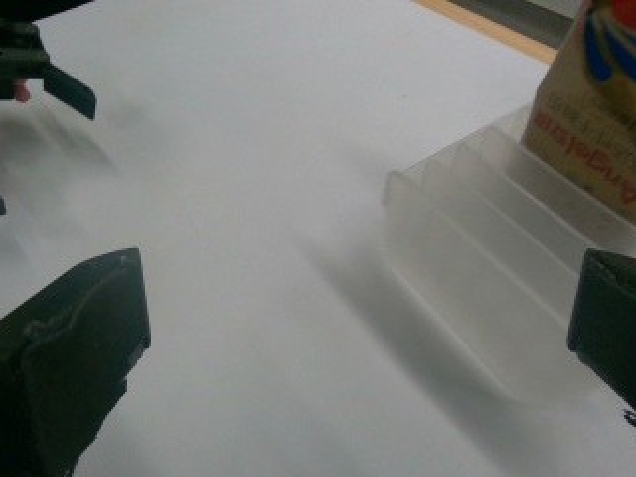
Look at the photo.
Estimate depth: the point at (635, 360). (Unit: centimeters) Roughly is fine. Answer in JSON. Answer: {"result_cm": 7}
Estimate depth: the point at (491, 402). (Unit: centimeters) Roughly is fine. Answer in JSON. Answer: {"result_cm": 23}
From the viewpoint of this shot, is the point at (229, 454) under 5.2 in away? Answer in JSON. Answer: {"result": false}
